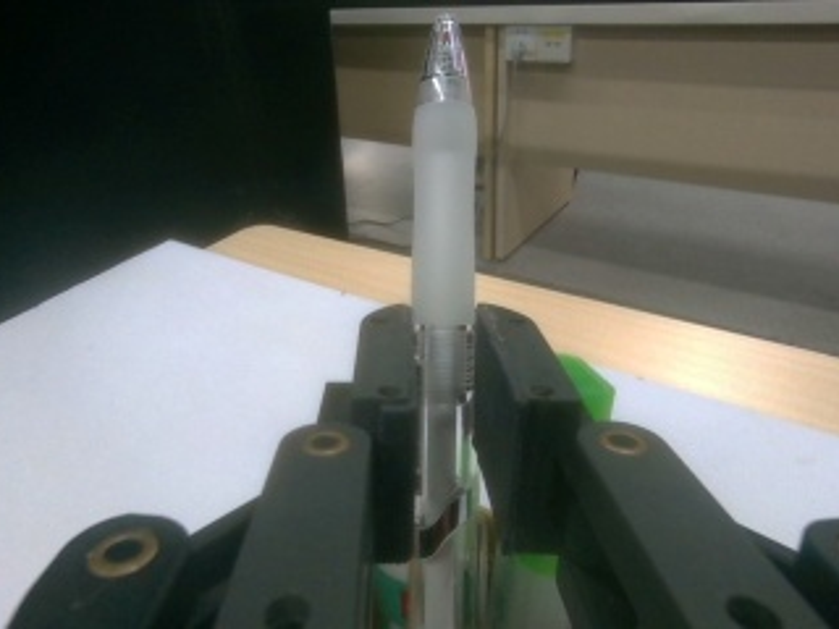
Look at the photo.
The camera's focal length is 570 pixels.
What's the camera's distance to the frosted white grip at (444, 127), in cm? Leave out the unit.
9.1
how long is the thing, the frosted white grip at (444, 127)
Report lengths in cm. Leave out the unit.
3.6
